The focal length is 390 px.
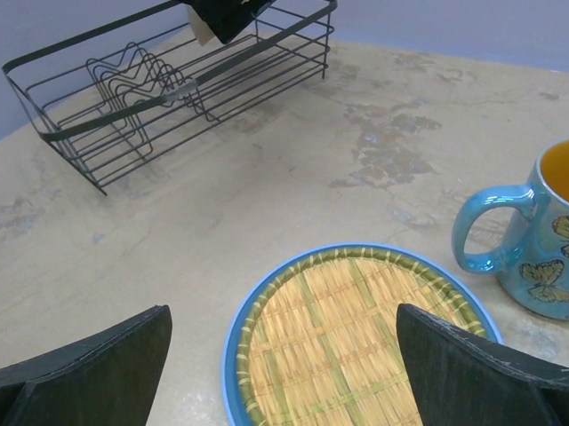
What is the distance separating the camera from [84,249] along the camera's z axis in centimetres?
42.3

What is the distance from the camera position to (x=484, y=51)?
0.57m

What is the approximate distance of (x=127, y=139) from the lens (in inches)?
21.84

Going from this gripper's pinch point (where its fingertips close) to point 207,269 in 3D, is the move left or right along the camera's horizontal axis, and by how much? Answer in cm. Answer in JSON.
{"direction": "left", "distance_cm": 7.4}

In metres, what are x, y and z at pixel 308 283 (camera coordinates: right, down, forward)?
(0.020, 0.060, 0.325)

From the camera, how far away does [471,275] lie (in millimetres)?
333

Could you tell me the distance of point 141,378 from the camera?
11.3cm

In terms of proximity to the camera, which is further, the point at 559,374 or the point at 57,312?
the point at 57,312

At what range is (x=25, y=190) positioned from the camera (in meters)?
0.52

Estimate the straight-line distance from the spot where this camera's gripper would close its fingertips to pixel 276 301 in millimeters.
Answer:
173

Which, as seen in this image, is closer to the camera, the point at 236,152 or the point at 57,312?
the point at 57,312

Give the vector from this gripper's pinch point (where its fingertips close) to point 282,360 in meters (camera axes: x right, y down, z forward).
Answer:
(0.000, 0.073, 0.140)

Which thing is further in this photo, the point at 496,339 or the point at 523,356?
the point at 496,339

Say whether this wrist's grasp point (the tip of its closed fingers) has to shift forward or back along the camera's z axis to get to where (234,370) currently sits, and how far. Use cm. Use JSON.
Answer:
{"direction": "forward", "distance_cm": 13.1}

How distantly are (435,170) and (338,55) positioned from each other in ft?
1.05

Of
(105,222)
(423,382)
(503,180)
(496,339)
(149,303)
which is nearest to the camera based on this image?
(423,382)

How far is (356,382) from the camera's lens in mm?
271

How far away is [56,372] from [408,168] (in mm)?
414

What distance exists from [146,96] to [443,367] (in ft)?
2.17

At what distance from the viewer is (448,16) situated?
0.58m

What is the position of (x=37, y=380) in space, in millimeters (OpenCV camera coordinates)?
(-45, 31, 70)

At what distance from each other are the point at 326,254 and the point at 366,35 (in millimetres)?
492

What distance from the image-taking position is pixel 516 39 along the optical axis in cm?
54.2

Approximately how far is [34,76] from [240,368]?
2.041 ft

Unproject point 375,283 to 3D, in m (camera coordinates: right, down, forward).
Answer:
(0.075, 0.058, 0.317)

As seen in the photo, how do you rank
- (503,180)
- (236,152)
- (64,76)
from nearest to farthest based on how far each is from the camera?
(503,180)
(236,152)
(64,76)

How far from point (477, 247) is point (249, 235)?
22.0cm
